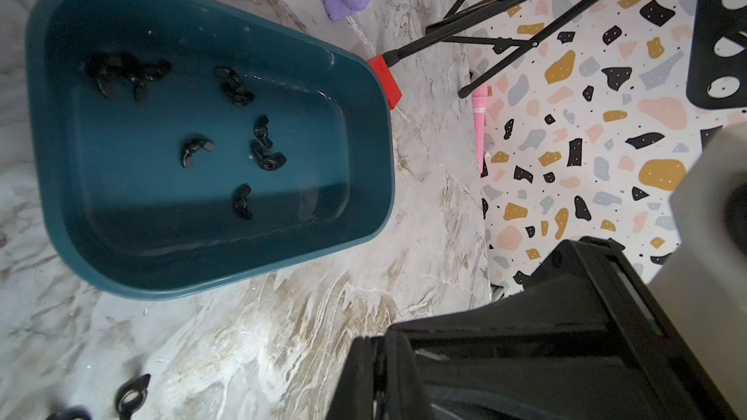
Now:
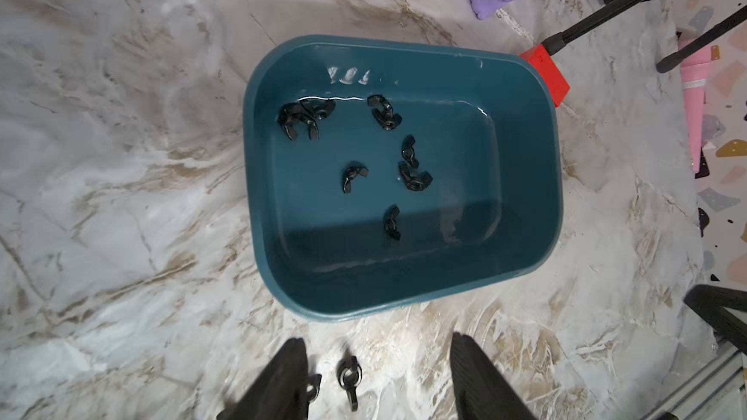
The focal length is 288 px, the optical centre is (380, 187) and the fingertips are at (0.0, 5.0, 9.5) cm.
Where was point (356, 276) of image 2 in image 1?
[198, 258]
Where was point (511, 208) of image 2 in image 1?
[357, 189]
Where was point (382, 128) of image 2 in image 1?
[232, 102]
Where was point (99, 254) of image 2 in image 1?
out of view
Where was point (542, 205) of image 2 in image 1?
[380, 186]
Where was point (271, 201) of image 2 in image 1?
[73, 169]
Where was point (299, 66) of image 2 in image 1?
[117, 8]
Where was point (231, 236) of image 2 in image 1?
out of view
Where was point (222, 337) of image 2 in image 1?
out of view
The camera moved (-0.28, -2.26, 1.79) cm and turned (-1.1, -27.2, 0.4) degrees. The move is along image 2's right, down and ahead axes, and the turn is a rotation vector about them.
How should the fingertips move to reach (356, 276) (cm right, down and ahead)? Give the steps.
In image 1: (198, 258)
Lens distortion: small
With the camera's turn undone = (198, 258) rotated by (1.1, 27.2, -0.4) degrees = (355, 242)
Shift in y = 242 - 276 = -34 px
Pixels from centre = 242 - 187 = 55 px
Depth = (focal length · move down - pixels from centre · move ahead) / shift = (288 · (-2.26) - 55 · 1.79) / (-34) = (-650.88 - 98.45) / (-34) = -749.33 / (-34) = 22.0 cm
Right of the camera ≈ -1.8 cm
Down from the camera ≈ 6.4 cm
From the fingertips = (right, down, depth) - fingertips = (-1.8, 6.4, 22.0) - (0.0, 5.0, 9.5) = (-1.8, 1.4, 12.5) cm
Between the fingers? no
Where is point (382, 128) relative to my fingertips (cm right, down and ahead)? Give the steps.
In image 1: (232, 102)
Lens distortion: small, but non-square pixels can throw off triangulation
Depth ≈ 25.1 cm
Right of the camera ≈ 0.2 cm
Down from the camera ≈ -4.9 cm
From the fingertips = (right, down, depth) - fingertips = (0.2, -4.9, 25.1) - (0.0, 5.0, 9.5) = (0.2, -9.9, 15.6) cm
Between the fingers? no
